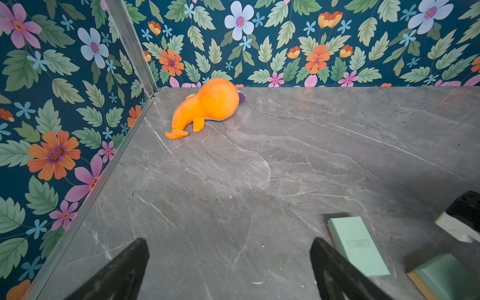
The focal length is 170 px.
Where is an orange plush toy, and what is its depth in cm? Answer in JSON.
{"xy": [214, 103], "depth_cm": 44.2}
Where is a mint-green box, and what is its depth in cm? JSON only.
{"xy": [350, 235], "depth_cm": 27.1}
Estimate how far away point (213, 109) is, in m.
0.451
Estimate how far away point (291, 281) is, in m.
0.264
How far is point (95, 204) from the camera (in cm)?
36.0
